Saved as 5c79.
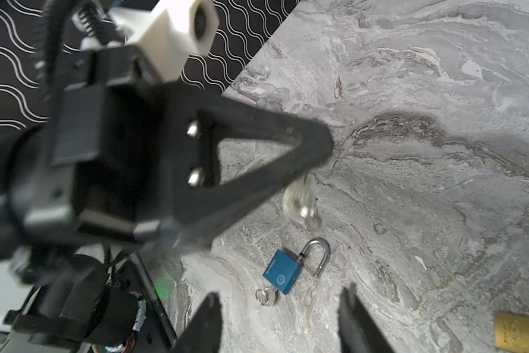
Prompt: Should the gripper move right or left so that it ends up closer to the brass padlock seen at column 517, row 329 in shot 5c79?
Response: Right

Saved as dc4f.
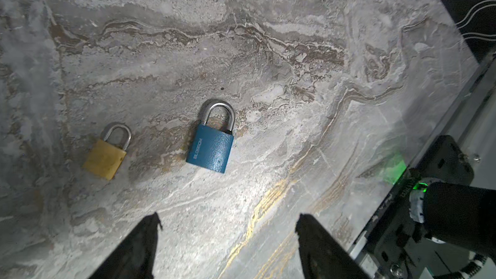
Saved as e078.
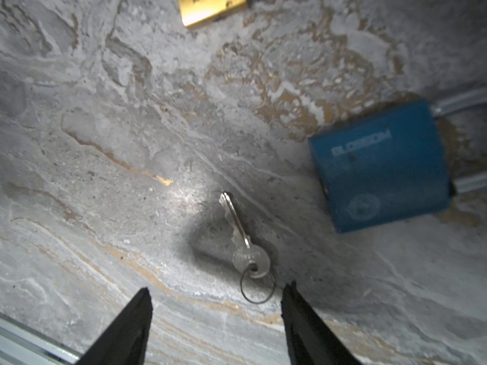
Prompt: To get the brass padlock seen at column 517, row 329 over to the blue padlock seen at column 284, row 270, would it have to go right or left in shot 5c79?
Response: Left

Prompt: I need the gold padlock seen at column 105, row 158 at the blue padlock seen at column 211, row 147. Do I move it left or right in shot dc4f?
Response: Right

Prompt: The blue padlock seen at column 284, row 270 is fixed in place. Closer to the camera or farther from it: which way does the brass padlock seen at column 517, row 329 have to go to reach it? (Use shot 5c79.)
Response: Farther

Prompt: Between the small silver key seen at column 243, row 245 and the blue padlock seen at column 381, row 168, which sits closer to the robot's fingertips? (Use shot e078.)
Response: The small silver key

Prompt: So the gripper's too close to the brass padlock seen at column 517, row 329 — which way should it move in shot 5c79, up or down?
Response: Up

